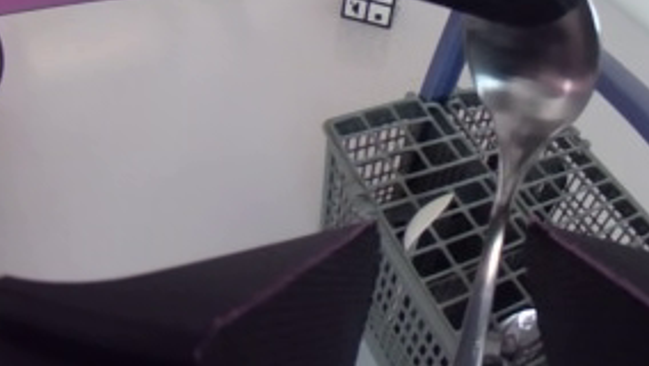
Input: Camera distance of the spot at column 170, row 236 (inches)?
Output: Its depth is about 15 in.
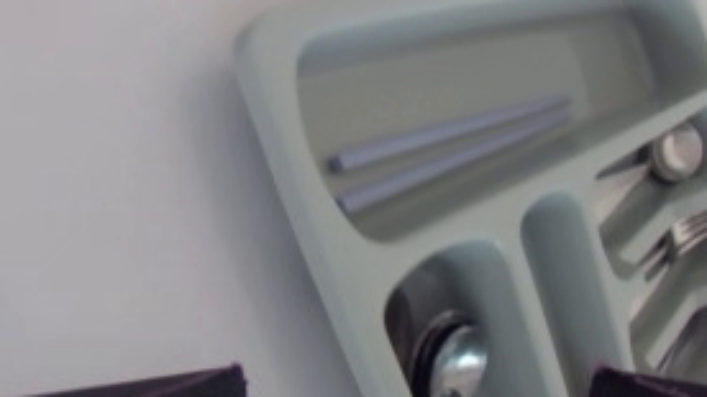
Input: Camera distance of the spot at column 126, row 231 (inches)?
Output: Its depth is about 7 in.
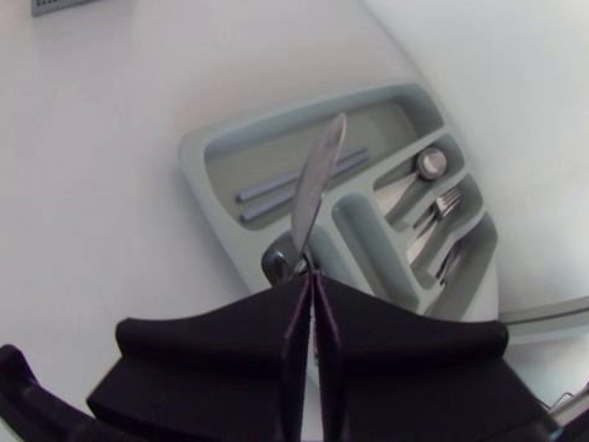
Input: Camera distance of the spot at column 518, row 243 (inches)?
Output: Its depth is about 21 in.
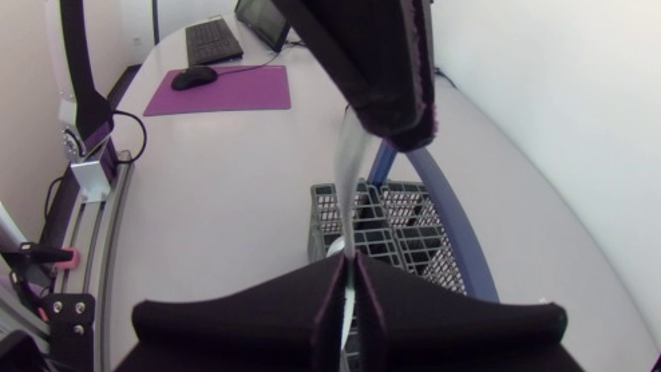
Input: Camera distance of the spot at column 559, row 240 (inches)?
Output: Its depth is about 19 in.
